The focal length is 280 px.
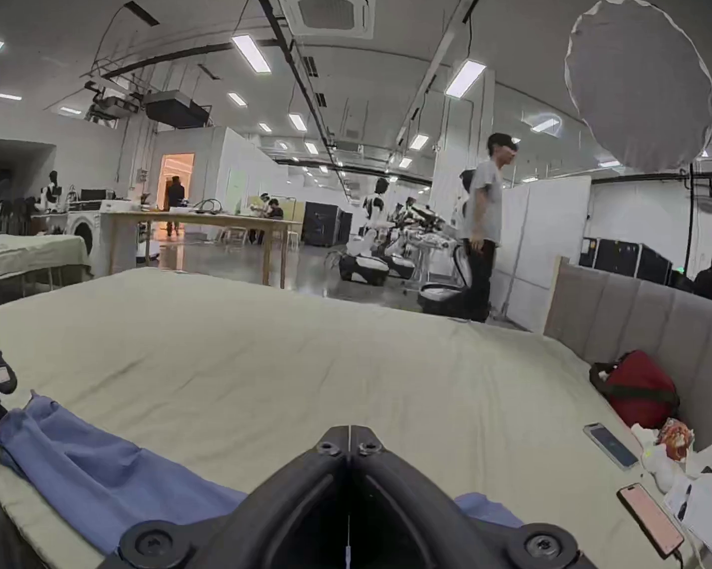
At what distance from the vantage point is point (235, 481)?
0.796 feet

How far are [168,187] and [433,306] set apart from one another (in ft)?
24.738

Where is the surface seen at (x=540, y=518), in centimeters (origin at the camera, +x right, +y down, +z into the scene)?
(23.3, 28.2, 21.8)

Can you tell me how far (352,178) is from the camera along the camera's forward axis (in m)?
7.892

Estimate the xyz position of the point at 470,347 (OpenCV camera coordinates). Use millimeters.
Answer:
(358, 191, 823)

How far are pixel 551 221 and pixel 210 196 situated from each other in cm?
696.3

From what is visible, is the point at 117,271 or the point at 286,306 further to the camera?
the point at 117,271

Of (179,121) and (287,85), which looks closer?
(179,121)

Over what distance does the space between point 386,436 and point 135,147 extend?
8490 millimetres

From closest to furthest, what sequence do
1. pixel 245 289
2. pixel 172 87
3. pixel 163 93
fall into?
pixel 245 289 → pixel 163 93 → pixel 172 87

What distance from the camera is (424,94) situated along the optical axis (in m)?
5.705

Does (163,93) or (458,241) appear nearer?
(458,241)

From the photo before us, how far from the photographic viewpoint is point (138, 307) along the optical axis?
68.2 cm

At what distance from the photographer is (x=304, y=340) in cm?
68.1

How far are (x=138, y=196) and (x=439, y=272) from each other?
7668 millimetres

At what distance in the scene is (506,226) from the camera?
347.7 cm

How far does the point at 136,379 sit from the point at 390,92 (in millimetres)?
8254

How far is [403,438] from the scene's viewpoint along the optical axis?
37.3cm

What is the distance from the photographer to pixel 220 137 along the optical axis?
6.027m

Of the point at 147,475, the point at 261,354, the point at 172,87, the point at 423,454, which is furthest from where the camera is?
the point at 172,87

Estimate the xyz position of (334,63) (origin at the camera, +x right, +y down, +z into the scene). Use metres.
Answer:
(-0.493, -5.500, 5.680)

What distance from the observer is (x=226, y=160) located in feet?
20.902

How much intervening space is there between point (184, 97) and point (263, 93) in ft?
7.945
